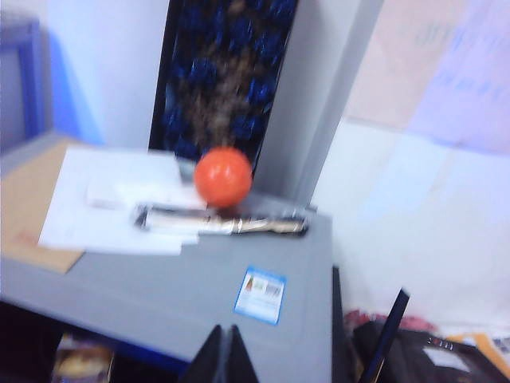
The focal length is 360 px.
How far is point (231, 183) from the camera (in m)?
0.452
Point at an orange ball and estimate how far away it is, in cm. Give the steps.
Position in the image: (221, 175)
Edge pixels: (222, 147), (222, 207)
Span in pixels = 207 − 147 = 60 px
Actual span ≈ 7.8 cm
Depth = focal length × actual span / span in pixels = 360 × 7.8 / 60 = 46.8 cm
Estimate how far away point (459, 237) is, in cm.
69.2
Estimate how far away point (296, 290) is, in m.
0.393
